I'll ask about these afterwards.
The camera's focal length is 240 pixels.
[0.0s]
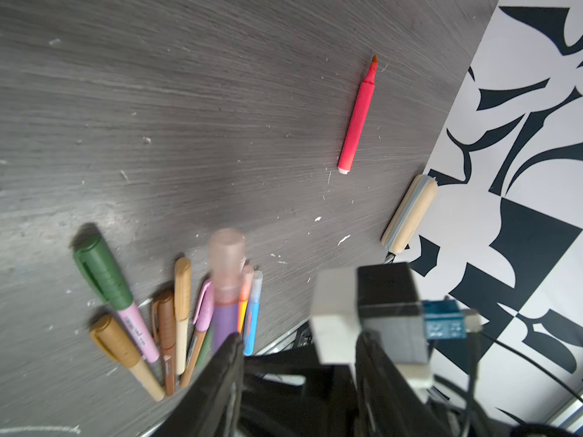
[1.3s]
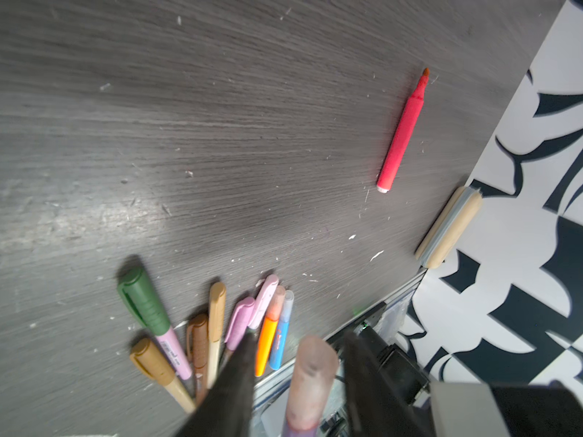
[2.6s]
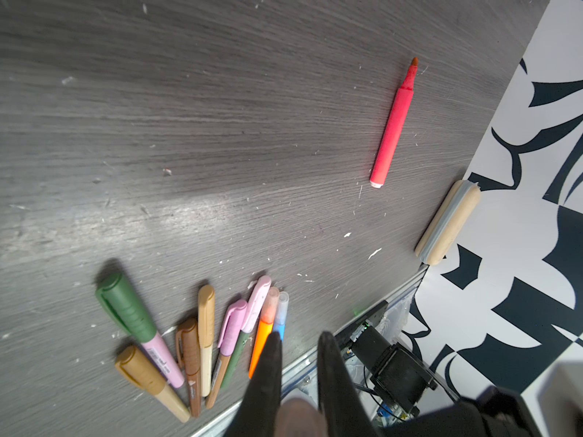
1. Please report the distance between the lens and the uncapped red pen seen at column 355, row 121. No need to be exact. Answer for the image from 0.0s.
27 cm.
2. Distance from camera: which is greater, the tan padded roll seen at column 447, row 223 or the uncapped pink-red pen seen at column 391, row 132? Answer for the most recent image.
The tan padded roll is further away.
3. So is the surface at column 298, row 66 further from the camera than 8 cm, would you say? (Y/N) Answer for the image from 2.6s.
Y.
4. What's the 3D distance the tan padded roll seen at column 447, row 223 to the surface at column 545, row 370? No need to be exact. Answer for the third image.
38 cm or so.
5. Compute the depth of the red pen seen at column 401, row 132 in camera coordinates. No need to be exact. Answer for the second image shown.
I'd say 25 cm.
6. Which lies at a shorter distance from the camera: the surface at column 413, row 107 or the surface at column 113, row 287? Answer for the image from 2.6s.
The surface at column 113, row 287 is the nearer one.
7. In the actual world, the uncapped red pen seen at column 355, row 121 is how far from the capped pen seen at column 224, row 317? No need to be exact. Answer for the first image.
Close to 25 cm.
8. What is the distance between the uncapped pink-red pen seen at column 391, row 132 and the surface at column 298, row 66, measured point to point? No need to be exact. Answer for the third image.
I'd say 13 cm.
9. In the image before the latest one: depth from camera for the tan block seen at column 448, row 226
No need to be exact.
Estimated at 48 cm.
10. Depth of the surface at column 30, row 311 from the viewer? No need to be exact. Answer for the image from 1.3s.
It's about 14 cm away.
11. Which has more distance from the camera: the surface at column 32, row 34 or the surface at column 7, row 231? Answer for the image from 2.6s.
Probably the surface at column 7, row 231.
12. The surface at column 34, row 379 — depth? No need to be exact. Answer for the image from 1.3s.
Somewhere near 16 cm.
